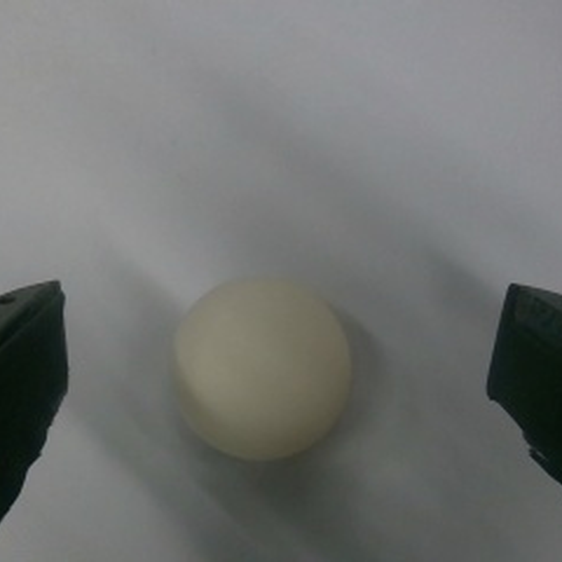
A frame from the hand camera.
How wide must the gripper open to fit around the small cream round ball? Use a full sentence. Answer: To fit around the small cream round ball, the fingers should spread 3.8 centimetres.
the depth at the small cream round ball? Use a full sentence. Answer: From the lens, the small cream round ball is about 10.3 centimetres away.
